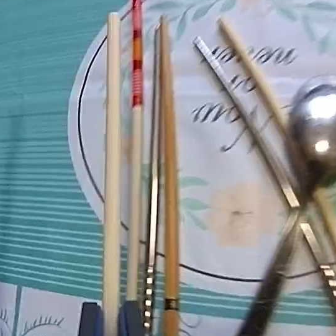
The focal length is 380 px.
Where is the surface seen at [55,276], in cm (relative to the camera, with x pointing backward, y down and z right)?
(-18.9, 5.7, -5.9)

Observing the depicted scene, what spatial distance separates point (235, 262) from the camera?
172 mm

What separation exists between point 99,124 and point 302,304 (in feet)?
0.469

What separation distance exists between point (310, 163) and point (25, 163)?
0.520 ft

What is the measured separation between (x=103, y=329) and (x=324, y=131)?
131 mm

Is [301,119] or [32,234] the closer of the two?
[301,119]

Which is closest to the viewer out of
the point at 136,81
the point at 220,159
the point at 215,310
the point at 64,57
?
the point at 215,310

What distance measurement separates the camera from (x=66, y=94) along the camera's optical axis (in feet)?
0.739

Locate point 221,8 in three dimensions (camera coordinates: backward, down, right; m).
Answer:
(-0.222, -0.100, 0.036)

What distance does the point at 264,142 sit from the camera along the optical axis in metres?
0.187

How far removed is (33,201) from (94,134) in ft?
0.170

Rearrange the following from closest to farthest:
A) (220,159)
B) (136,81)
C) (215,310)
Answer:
(215,310), (220,159), (136,81)

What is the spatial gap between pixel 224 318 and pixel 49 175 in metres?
0.124

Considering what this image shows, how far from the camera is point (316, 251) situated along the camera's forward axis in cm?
16.5

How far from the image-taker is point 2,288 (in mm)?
193

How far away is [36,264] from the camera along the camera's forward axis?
193 millimetres

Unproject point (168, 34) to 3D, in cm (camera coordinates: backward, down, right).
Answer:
(-22.3, -8.2, 0.2)

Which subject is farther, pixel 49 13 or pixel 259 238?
pixel 49 13

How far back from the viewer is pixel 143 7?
23.6 centimetres

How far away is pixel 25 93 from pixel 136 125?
0.281 feet

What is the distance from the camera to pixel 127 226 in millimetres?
190

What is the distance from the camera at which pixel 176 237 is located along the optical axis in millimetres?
180

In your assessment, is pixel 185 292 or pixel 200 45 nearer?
pixel 185 292
